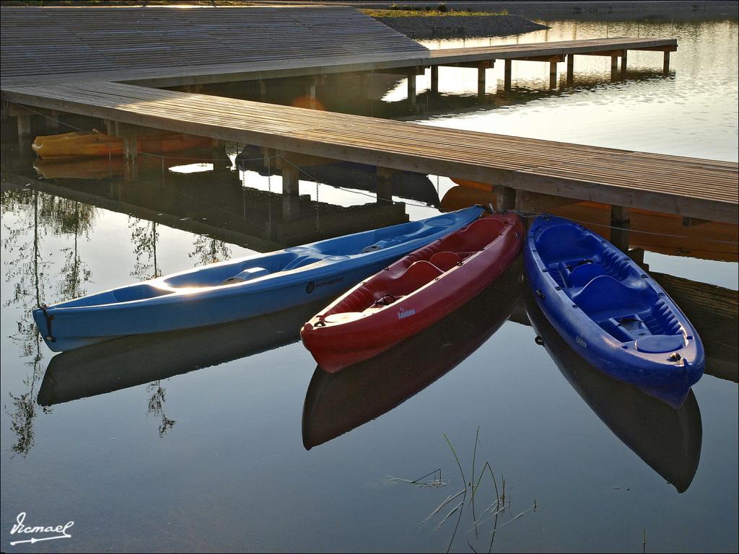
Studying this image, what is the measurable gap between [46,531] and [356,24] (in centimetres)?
1930

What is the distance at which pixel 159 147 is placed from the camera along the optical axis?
14.1 meters

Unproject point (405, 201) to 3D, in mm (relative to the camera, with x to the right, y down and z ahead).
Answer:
(455, -942, 11562)

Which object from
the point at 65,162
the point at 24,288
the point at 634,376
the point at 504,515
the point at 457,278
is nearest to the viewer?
the point at 504,515

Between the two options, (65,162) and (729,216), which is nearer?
(729,216)

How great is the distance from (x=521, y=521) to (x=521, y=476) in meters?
0.46

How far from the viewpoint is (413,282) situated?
23.9ft

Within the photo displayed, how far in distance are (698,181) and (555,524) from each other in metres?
4.41

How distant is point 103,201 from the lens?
38.2 ft

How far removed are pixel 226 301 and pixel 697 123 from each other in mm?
11578

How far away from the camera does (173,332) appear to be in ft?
24.0

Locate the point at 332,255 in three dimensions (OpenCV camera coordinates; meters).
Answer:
(-0.32, -0.18, 8.03)

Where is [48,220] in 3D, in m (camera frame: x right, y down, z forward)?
(-3.78, -0.67, 10.90)

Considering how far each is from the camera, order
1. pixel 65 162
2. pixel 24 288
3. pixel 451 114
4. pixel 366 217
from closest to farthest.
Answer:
pixel 24 288
pixel 366 217
pixel 65 162
pixel 451 114

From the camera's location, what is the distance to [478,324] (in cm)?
760

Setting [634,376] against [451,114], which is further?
[451,114]

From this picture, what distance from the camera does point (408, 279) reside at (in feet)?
23.8

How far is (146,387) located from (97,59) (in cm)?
1259

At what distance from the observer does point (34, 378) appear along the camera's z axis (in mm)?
6758

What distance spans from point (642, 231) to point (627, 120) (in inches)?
336

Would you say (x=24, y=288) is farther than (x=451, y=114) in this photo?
No

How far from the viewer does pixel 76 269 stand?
9.05 meters

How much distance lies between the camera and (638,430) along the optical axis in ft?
19.2
